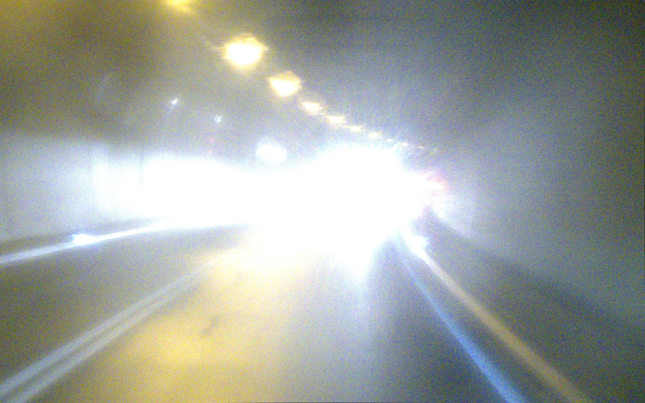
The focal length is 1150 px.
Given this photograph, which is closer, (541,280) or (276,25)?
(541,280)

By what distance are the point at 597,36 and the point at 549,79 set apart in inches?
125

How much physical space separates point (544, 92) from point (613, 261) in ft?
17.6

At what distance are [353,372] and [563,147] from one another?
729 centimetres

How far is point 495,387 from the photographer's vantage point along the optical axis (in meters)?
8.71

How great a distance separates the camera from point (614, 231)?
1234cm

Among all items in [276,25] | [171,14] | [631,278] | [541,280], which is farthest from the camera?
[276,25]

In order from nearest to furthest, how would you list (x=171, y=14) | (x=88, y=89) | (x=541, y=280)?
(x=541, y=280)
(x=171, y=14)
(x=88, y=89)

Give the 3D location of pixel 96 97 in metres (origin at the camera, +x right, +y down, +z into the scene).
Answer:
(-6.22, -2.75, 31.96)

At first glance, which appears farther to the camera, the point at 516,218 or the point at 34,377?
the point at 516,218

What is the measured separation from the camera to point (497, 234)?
2189cm

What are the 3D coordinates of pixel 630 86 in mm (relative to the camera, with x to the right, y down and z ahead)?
(3157, -1123, 11711)

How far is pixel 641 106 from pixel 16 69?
16.7m

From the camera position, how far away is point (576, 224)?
1452 cm

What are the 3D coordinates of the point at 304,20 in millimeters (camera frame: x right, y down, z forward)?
(-354, -3912, 25582)

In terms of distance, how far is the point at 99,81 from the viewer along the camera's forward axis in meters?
31.3

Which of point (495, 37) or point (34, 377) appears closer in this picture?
point (34, 377)

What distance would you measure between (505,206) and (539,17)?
6.27 metres

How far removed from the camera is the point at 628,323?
1090cm

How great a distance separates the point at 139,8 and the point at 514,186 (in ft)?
26.7

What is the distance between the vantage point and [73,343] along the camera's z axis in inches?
416

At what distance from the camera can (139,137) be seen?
36542mm

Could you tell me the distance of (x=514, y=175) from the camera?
68.0 feet
